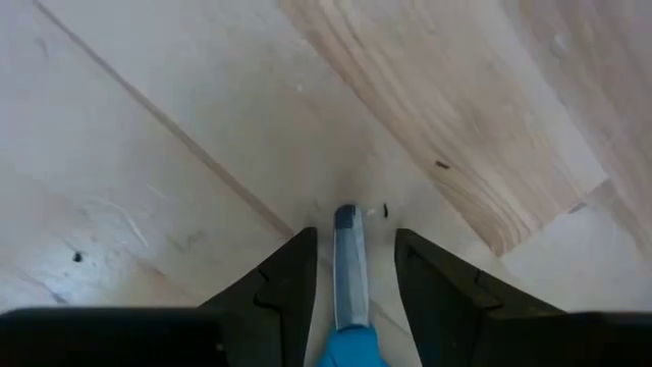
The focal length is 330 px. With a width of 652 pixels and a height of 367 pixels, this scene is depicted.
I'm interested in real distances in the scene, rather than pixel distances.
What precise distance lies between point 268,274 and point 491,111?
0.261ft

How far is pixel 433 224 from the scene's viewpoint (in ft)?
0.367

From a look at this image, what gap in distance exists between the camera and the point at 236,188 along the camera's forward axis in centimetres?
10.4

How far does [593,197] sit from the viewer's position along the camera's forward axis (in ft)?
0.362

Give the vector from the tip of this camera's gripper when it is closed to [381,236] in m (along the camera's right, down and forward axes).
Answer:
(0.008, -0.001, 0.003)

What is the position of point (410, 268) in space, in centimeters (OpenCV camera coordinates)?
(2.3, 2.2, 8.9)

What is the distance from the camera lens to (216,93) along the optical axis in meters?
0.094

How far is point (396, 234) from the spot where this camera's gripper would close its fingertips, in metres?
0.014

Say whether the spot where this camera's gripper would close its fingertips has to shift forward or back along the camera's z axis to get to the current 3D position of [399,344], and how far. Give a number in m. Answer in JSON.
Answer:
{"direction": "forward", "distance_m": 0.021}

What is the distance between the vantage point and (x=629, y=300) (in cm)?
12.7

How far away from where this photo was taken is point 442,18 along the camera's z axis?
0.089 m

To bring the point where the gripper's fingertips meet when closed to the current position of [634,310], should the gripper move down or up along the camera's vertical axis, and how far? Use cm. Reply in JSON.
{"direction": "down", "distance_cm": 3.1}

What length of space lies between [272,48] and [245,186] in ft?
0.136

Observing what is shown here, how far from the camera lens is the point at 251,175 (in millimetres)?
103

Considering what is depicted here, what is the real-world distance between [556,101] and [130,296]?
154 mm

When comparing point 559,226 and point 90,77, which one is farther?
point 559,226

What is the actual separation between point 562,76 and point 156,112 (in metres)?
0.119

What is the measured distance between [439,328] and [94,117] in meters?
0.107

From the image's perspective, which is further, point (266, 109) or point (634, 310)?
point (634, 310)

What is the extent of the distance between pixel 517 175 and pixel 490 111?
0.024m

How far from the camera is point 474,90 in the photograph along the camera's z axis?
0.096m

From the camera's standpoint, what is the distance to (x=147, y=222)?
10.7 centimetres

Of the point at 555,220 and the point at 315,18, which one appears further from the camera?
the point at 555,220

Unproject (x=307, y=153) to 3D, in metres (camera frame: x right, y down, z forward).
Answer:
(-0.006, -0.010, 0.101)

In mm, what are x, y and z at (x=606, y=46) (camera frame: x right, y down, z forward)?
(80, -40, 93)
